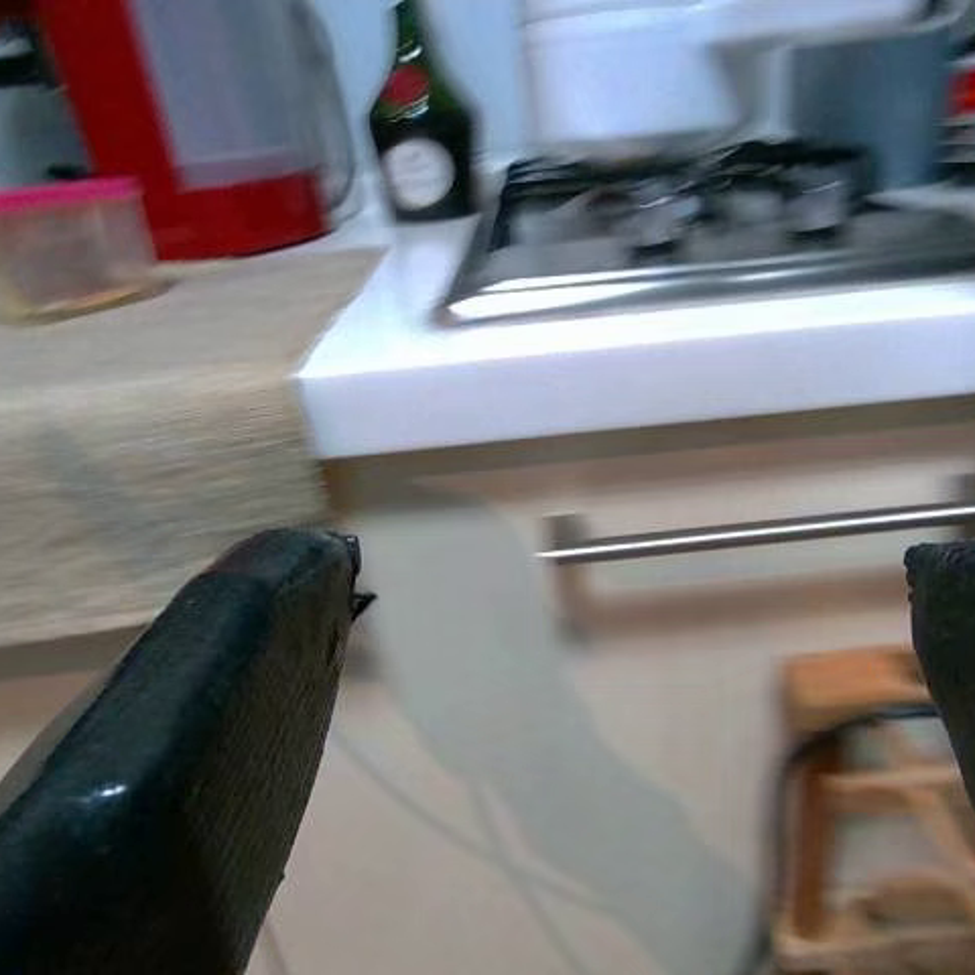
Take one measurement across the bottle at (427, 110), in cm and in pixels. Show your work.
Physical size ≈ 8.2 cm
Opposite edges: (372, 110), (468, 110)
Size in the image = 468 - 372 = 96 px
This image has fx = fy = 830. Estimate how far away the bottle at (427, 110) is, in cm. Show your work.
Depth = focal length · physical size / size in the image = 830 · 8.2 / 96 = 70.9 cm
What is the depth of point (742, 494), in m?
0.342
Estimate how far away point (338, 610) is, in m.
0.098
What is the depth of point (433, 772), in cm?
41.2
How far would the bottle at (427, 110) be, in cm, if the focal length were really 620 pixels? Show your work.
Depth = focal length · physical size / size in the image = 620 · 8.2 / 96 = 53.0 cm
